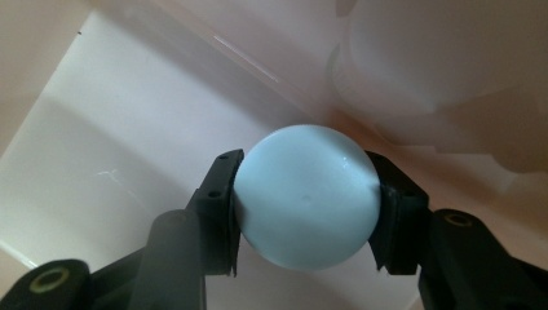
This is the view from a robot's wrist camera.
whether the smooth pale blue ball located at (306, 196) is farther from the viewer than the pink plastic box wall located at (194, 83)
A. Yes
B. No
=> B
